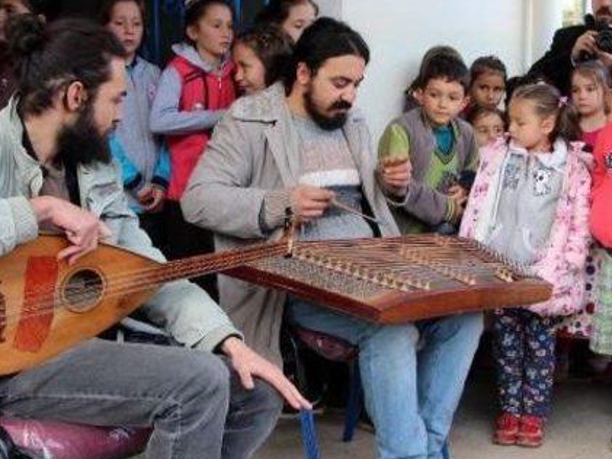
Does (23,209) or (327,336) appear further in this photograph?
(327,336)

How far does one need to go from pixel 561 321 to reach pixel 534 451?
19.5 inches

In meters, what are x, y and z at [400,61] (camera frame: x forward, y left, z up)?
(4.46, -0.42, 0.74)

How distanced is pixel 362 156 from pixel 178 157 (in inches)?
34.8

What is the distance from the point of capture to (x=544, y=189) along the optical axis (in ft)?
12.0

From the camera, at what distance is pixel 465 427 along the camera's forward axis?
380 centimetres

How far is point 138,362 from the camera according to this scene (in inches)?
88.7

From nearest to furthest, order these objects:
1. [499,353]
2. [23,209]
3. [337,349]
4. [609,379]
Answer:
[23,209], [337,349], [499,353], [609,379]

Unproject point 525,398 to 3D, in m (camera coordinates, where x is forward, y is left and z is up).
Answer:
(3.67, -0.80, -0.62)

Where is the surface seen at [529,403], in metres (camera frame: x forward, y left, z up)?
(3.65, -0.81, -0.63)

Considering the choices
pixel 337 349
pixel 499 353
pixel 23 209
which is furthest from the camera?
pixel 499 353

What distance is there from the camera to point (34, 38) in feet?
7.71

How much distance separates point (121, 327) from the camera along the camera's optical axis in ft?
8.57

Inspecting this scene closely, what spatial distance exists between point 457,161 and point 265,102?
38.7 inches

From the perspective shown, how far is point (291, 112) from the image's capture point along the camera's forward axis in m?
3.35

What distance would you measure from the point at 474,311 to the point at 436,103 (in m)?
1.05

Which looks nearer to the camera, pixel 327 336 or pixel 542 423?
pixel 327 336

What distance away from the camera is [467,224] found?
3761mm

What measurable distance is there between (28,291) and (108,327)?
257 millimetres

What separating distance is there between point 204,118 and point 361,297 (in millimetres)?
1522

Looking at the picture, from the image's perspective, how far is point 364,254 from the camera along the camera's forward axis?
2879 mm

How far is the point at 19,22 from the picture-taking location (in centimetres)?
234

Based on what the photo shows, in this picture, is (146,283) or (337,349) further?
(337,349)
